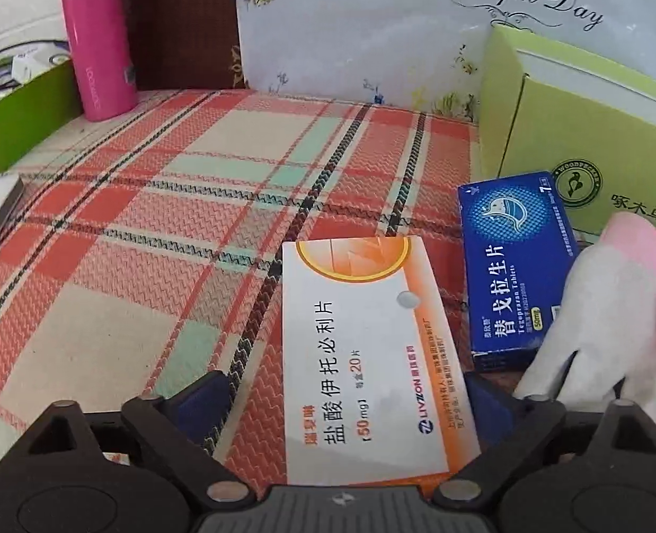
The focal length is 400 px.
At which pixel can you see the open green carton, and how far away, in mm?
(629, 145), 163 mm

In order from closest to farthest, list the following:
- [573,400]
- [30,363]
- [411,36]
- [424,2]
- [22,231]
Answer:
1. [573,400]
2. [30,363]
3. [22,231]
4. [424,2]
5. [411,36]

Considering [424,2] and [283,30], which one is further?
[283,30]

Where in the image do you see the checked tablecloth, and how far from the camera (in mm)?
[135, 261], 196 mm

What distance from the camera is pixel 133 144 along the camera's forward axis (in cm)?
28.4

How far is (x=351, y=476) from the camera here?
0.108 metres

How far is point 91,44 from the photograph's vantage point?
0.959 ft

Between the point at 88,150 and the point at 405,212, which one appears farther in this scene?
the point at 88,150

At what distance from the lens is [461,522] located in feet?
0.165

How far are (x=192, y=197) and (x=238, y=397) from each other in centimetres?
13.5

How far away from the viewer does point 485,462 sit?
0.207ft

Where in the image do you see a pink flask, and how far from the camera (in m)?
(97, 28), 0.285 m

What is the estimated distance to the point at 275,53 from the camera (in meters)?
0.340

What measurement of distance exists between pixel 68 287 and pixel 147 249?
0.051 meters

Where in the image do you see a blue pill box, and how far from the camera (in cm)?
(513,267), 16.2 cm

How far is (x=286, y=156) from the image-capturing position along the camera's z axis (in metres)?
0.263

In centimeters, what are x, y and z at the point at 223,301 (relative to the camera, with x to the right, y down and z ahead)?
(-4.9, 1.6, 18.0)

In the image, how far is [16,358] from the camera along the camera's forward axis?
0.149 metres

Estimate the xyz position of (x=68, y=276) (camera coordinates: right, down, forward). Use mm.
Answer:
(-146, 4, 186)

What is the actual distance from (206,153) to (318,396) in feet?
0.680

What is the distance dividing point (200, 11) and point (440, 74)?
0.793 ft
